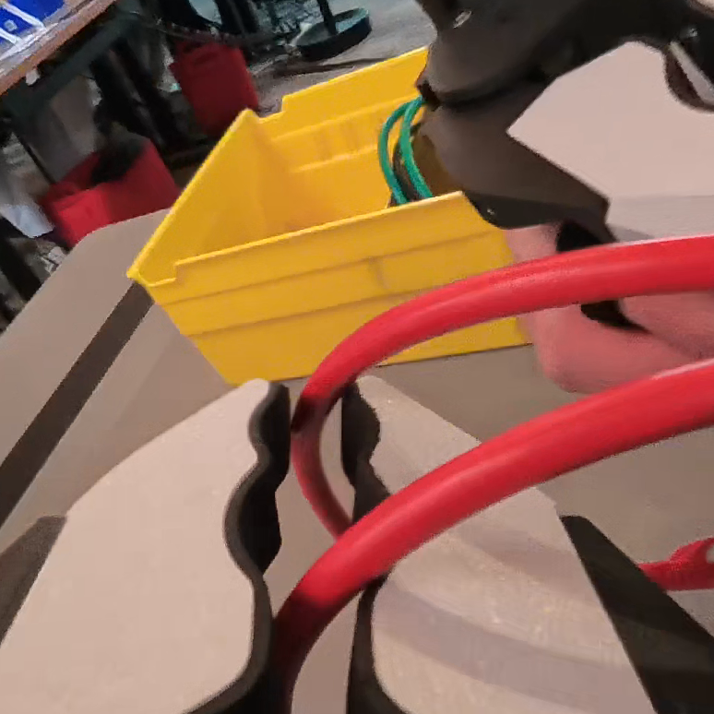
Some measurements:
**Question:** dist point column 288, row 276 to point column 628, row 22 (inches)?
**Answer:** 10.2

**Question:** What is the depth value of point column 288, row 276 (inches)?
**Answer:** 16.0

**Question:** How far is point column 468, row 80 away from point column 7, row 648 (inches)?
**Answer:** 5.9

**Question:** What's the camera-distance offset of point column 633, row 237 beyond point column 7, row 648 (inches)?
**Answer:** 2.3

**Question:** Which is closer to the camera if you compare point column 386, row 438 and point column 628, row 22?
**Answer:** point column 386, row 438

